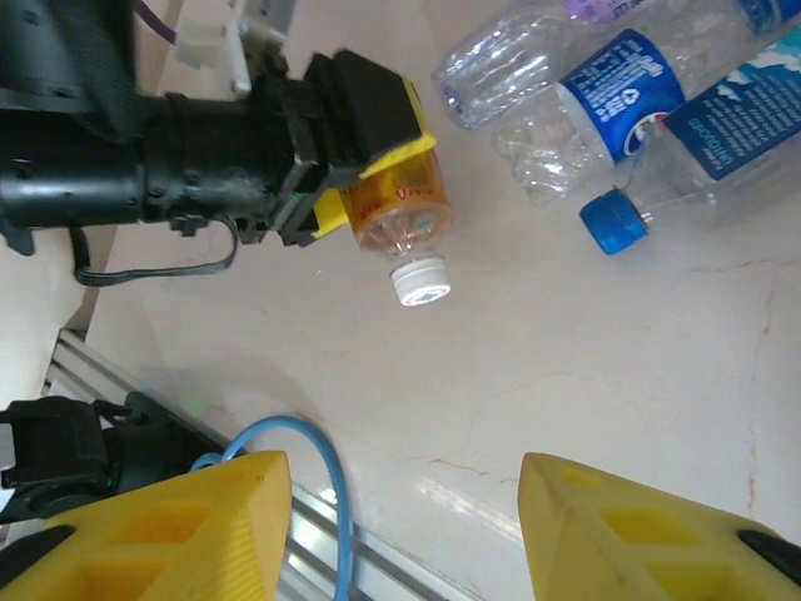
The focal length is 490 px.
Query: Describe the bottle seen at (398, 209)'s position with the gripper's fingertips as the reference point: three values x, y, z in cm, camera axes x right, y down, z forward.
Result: -0.1, -8.2, 16.7
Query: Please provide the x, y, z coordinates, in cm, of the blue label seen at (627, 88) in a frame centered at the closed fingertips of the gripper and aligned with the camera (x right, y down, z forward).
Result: 11.0, -13.7, 14.3
